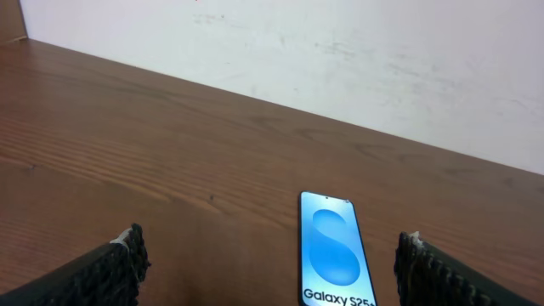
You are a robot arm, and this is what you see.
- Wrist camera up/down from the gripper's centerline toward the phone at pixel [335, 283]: down
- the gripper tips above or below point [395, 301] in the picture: above
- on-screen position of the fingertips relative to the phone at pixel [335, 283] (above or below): above
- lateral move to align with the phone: 6.0 centimetres to the right
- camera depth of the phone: 26.6 centimetres
